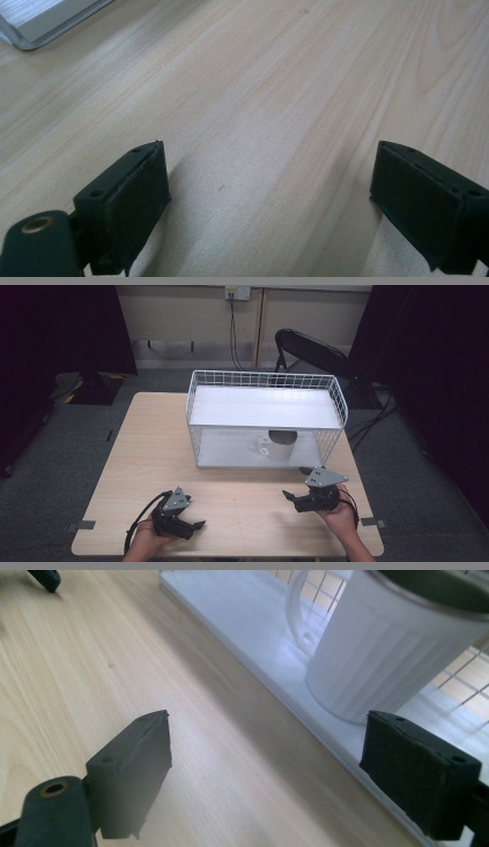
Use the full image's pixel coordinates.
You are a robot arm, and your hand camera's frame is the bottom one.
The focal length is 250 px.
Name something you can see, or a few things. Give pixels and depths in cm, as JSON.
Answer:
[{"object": "white ribbed mug", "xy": [381, 656], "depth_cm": 15.1}, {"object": "wooden table", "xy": [104, 668], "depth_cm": 21.3}]

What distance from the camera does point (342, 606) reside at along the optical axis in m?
0.162

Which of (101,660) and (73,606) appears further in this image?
(73,606)

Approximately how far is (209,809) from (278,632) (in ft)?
0.625

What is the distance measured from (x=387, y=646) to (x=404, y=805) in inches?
3.96

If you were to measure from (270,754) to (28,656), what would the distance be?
0.214m

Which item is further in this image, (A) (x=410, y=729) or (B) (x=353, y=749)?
(B) (x=353, y=749)

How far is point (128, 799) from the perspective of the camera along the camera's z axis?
0.067 metres

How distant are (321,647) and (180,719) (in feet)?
0.396

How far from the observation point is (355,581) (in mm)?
147

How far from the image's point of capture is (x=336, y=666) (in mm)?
177

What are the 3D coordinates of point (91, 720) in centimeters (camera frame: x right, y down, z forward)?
(-10.9, 0.9, 17.9)

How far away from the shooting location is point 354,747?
7.34 inches

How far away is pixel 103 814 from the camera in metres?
0.066

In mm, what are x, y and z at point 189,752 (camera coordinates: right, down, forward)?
(-38, 32, 177)

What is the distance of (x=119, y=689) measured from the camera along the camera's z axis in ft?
0.660

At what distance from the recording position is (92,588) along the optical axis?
284mm

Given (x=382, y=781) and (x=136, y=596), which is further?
(x=136, y=596)
